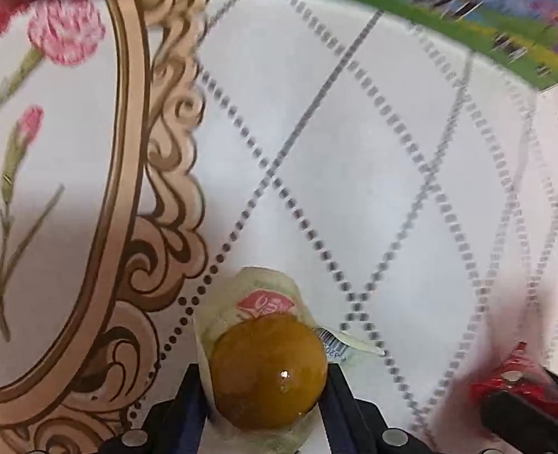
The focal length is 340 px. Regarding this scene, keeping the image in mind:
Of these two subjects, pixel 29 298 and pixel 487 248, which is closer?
pixel 29 298

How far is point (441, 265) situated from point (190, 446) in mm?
109

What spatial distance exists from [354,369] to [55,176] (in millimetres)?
129

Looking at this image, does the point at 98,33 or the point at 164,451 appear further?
the point at 98,33

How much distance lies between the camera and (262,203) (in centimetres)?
11.5

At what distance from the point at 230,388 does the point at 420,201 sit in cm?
9.4

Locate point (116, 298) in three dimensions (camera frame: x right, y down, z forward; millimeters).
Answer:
(-56, 23, 107)

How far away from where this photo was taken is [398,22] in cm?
13.6

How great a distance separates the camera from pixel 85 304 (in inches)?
4.10

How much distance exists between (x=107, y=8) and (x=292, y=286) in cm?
13.6

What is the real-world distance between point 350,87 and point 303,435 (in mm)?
128

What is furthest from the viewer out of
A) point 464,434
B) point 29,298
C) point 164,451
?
point 464,434

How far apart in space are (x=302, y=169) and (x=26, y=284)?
0.108 m

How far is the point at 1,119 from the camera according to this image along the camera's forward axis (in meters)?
0.099

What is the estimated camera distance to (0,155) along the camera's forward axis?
98mm

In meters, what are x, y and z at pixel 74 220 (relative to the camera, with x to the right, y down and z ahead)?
(-0.071, -0.005, 0.105)

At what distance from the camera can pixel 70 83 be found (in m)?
0.106

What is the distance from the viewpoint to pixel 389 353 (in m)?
0.118

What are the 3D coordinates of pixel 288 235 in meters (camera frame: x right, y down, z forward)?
(0.003, 0.003, 0.116)

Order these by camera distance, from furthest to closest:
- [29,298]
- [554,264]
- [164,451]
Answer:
1. [554,264]
2. [29,298]
3. [164,451]

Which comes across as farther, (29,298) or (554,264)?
(554,264)

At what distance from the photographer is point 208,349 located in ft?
0.331

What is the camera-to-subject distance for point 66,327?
0.102m
